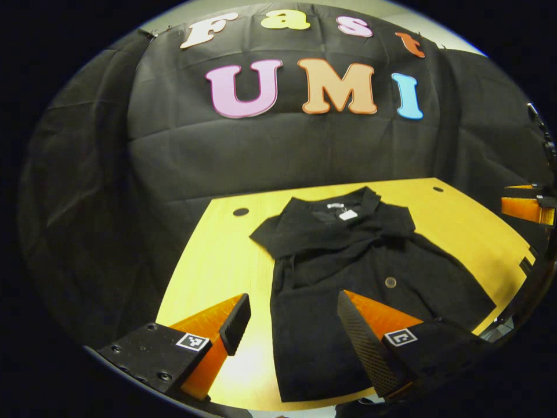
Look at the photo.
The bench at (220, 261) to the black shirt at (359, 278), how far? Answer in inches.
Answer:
11.1 inches
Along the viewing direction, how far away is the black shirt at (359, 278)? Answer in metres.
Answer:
0.272 metres
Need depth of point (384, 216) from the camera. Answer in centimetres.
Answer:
38.2 centimetres
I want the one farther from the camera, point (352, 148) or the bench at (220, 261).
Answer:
point (352, 148)
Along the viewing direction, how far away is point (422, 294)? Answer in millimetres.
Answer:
201 millimetres
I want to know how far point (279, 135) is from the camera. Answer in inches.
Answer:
25.9 inches
